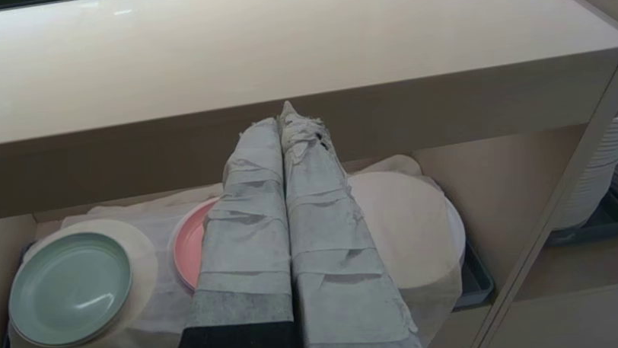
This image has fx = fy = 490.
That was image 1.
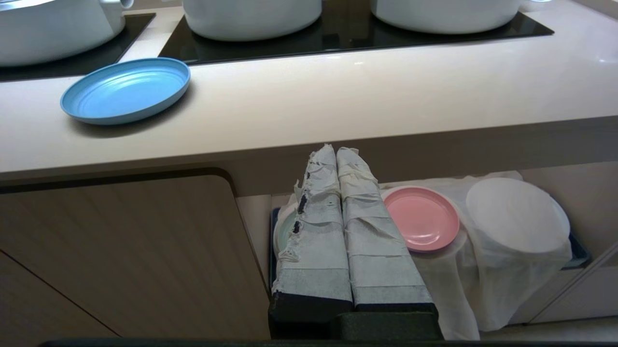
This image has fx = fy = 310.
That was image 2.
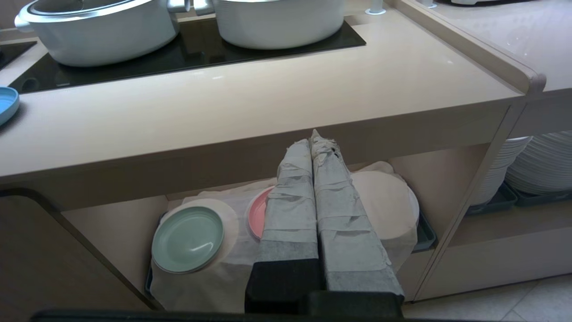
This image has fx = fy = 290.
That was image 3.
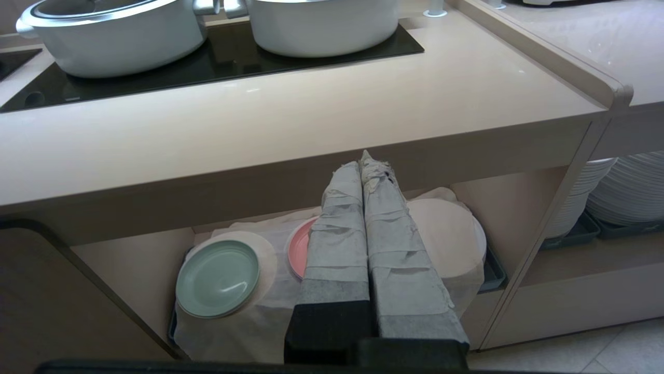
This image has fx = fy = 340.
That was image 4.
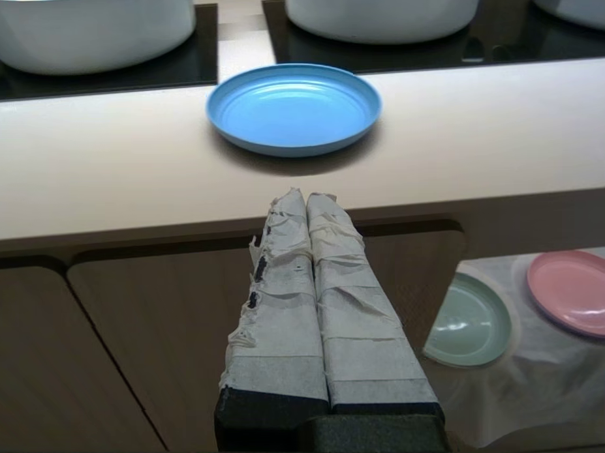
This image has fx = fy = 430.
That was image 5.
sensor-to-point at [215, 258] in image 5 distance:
0.407 meters
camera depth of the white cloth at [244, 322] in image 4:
0.724 meters
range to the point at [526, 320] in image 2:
1.028 meters
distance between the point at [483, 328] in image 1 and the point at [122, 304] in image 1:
0.615 meters
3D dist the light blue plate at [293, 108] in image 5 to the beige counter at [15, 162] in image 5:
0.321 meters
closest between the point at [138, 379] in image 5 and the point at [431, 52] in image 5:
the point at [138, 379] in image 5
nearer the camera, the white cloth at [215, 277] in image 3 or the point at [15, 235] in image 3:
the point at [15, 235] in image 3
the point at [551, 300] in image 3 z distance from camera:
1.042 meters
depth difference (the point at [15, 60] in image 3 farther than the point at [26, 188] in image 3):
0.305 meters
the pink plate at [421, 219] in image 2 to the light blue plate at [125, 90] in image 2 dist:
0.709 meters
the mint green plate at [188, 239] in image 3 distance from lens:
0.779 meters
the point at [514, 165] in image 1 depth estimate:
0.725 meters
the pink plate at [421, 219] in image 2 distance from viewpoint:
0.807 meters
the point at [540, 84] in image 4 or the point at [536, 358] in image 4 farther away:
the point at [536, 358] in image 4
